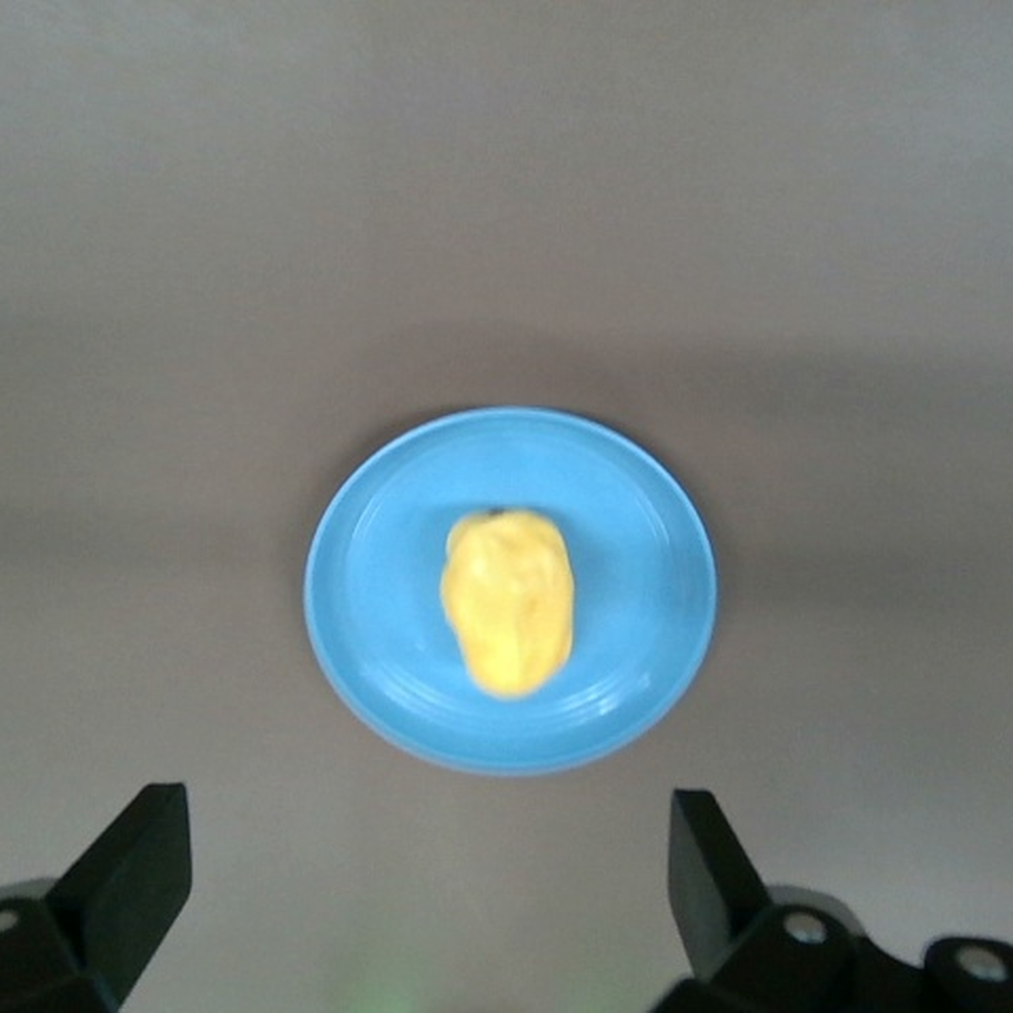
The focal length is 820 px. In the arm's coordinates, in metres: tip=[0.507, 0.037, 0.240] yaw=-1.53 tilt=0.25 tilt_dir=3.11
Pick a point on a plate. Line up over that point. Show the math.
Plate: at (638, 543)
Where the gripper would land: (470, 460)
Offset right in the picture ≈ 0.080 m
Offset up in the picture ≈ -0.041 m
Picture right, in the arm's axes = (cos(yaw), sin(yaw)) = (cos(-1.53), sin(-1.53)) = (0.041, -0.999)
Picture up, in the arm's axes = (-sin(yaw), cos(yaw)) = (0.999, 0.041)
Move = offset right * picture right + offset up * picture up = 0.080 * (0.041, -0.999) + (-0.041) * (0.999, 0.041) = (-0.038, -0.082) m
Target = tip + move = (0.507, 0.037) + (-0.038, -0.082) = (0.469, -0.045) m
Distance to move = sqrt((-0.038)^2 + (-0.082)^2) = 0.090 m
Lined up before moving (within 0.02 m)? 0.090 >= 0.02, so no
